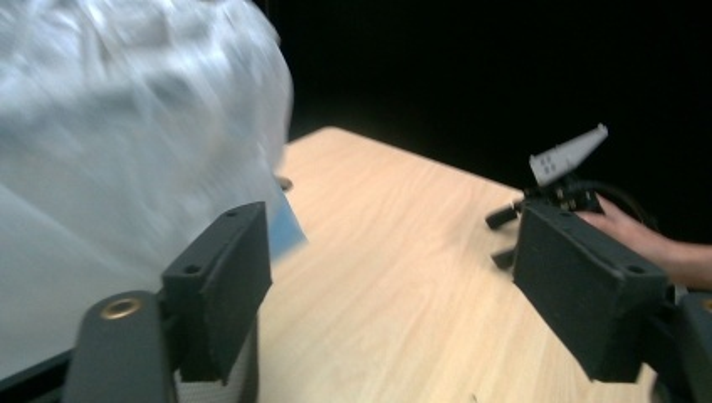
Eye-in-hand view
Distance from camera to the spot at pixel x=403, y=180 minus distance to the spot at pixel x=398, y=277: what is it?
18.6 centimeters
Report the depth value at the spot at pixel x=222, y=235.
8.0 centimeters
Depth-wise, the spot at pixel x=382, y=271 or the spot at pixel x=116, y=340: which comes first?
The spot at pixel x=116, y=340
In this image, which is closer: the spot at pixel x=687, y=308 or the spot at pixel x=561, y=172?
The spot at pixel x=687, y=308
dist the spot at pixel x=116, y=340 to the spot at pixel x=687, y=308?
9.3 centimeters
